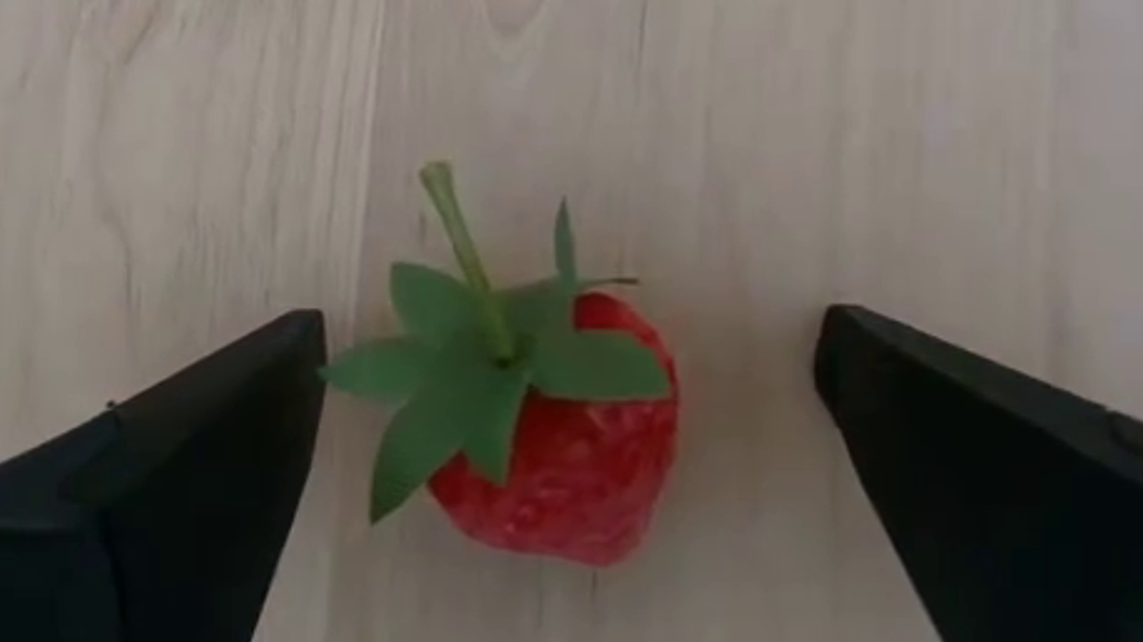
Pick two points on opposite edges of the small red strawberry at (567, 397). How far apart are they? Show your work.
Real size ≈ 3.2 cm
Edge pixels: (395, 337), (674, 435)
Apparent size = √((674 − 395)² + (435 − 337)²) = 296 px
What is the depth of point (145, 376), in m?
0.114
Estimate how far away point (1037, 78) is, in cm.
10.8
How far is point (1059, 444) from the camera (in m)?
0.067
